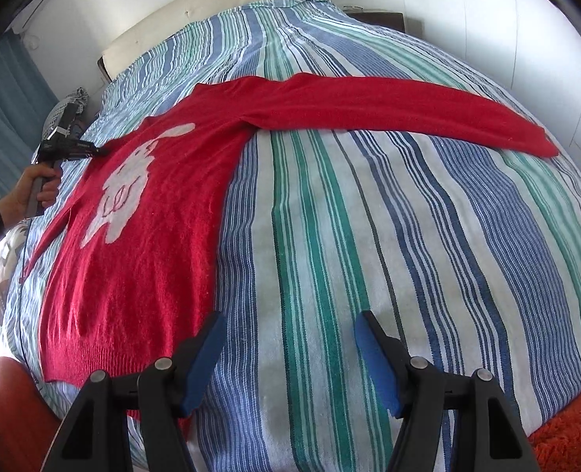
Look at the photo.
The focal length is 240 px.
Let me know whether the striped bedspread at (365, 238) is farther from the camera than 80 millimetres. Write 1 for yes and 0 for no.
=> 1
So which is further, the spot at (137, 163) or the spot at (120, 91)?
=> the spot at (120, 91)
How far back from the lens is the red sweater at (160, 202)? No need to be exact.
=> 200 millimetres
